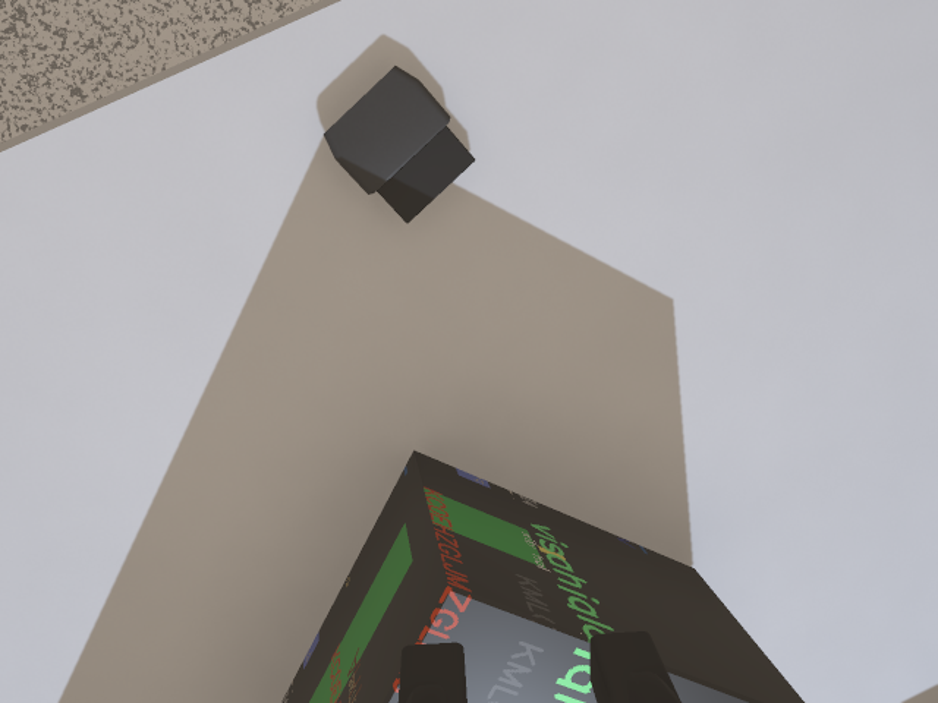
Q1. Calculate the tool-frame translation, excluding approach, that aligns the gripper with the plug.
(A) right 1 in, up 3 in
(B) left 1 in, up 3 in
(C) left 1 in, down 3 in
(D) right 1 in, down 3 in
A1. B

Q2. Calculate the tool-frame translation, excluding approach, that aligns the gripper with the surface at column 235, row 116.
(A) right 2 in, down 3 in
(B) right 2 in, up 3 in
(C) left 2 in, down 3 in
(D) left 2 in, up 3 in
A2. D

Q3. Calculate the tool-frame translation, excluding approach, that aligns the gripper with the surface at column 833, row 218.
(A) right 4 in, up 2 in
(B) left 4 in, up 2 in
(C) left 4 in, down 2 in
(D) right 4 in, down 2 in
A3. A

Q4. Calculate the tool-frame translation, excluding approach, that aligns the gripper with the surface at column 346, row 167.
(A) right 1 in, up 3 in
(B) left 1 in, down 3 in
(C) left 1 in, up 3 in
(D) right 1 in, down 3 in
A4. C

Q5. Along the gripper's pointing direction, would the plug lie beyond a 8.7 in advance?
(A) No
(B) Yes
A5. A

